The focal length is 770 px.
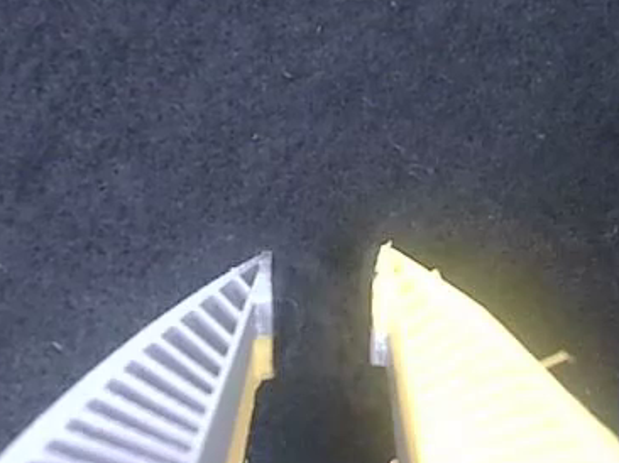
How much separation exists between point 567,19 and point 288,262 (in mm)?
75

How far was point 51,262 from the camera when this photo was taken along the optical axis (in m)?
0.14

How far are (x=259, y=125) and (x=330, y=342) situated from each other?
0.141 feet

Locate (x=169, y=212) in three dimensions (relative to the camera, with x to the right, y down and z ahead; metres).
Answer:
(-0.026, -0.004, 0.144)

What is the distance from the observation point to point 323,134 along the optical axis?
0.15 meters

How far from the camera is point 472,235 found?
0.492ft

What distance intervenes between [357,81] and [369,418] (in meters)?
0.06

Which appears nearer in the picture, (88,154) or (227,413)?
(227,413)

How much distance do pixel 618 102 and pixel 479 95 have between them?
30 millimetres

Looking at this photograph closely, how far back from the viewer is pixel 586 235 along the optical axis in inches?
6.00

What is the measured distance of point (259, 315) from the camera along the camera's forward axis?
4.61 inches

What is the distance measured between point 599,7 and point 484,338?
0.08 metres

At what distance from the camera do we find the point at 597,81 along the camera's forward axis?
5.97 inches

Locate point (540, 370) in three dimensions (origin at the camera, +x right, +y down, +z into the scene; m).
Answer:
(0.029, 0.018, 0.098)

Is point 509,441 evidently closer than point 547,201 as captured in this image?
Yes

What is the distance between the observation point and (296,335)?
0.482 feet

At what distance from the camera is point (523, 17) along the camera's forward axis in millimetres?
149

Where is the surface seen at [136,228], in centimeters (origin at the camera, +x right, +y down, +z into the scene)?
(-3.2, -0.1, 14.4)

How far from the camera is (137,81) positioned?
0.14 m

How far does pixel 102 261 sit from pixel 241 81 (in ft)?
0.14

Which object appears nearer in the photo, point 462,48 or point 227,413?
point 227,413
